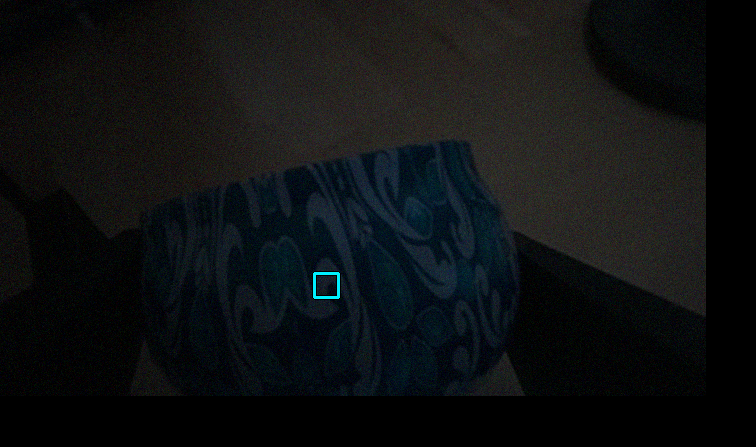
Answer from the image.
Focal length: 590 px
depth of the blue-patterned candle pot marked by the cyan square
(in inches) 3.0 inches
